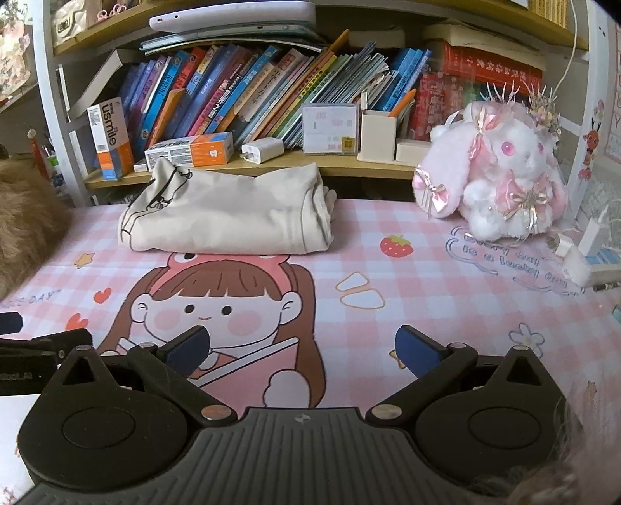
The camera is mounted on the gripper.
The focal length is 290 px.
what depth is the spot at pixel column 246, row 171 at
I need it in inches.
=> 16.1 in
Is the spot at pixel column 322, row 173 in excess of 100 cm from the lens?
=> No
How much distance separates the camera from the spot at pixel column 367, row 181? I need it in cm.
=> 42.0 cm
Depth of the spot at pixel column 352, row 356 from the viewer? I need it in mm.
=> 209 mm
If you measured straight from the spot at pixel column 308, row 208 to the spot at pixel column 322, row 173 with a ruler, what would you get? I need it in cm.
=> 13.5 cm
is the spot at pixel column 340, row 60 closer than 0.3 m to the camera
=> No
